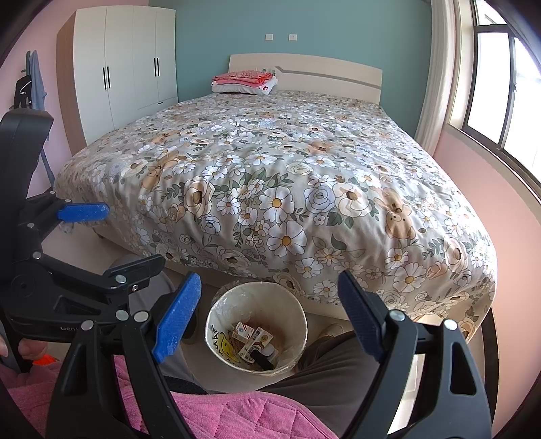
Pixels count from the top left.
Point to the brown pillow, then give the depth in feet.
The camera can't see the brown pillow from here.
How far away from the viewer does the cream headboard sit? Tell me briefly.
Roughly 6.0 feet.
